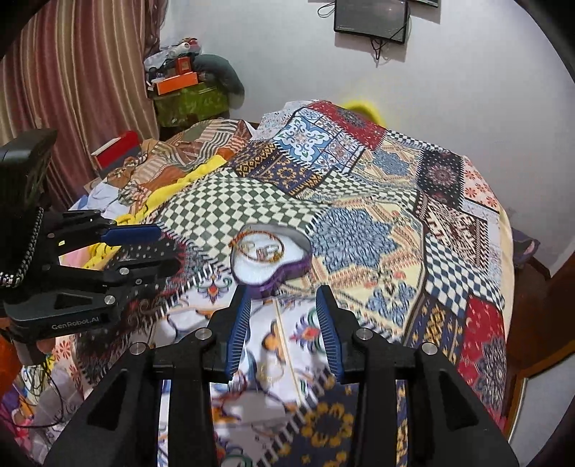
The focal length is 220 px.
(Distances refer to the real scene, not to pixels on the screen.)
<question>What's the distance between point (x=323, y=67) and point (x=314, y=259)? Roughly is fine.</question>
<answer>Close to 131 cm.</answer>
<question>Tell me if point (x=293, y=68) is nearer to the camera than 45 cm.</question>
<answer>no</answer>
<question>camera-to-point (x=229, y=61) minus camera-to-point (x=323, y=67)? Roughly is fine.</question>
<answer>22 cm more distance.</answer>
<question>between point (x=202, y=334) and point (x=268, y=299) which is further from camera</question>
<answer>It's point (x=268, y=299).</answer>
